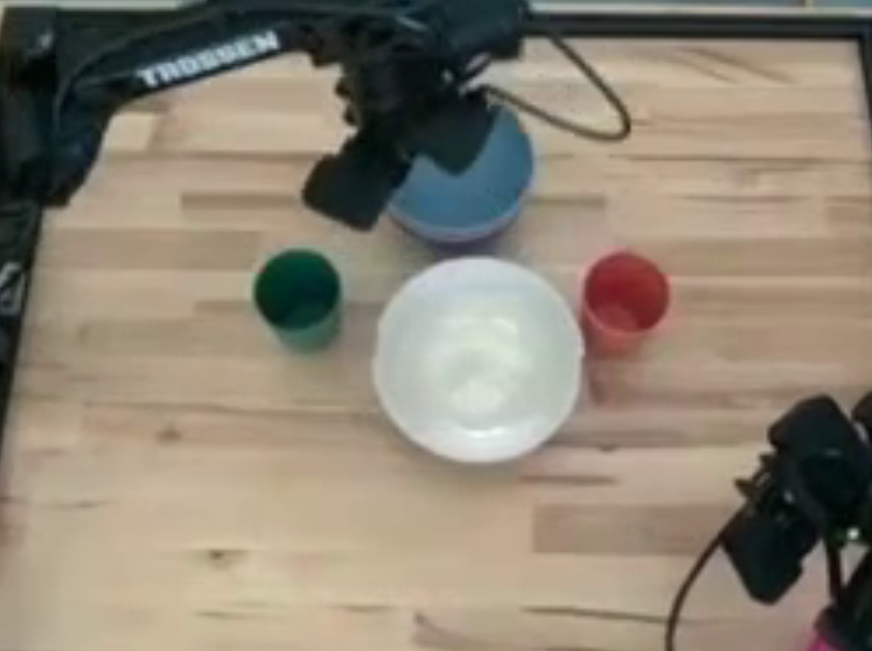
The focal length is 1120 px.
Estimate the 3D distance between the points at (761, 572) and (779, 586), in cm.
2.0
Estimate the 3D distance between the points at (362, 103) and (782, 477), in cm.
40.3
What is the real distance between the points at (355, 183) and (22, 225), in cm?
24.6
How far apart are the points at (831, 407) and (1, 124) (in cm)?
61.3
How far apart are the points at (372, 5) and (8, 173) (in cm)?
26.8
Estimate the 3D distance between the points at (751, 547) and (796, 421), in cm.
9.5
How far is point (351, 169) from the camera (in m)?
0.848
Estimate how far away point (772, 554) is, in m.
0.799
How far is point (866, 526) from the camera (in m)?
0.770
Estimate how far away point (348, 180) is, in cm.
84.5
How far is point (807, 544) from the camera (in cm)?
83.1
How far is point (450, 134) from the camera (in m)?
0.833
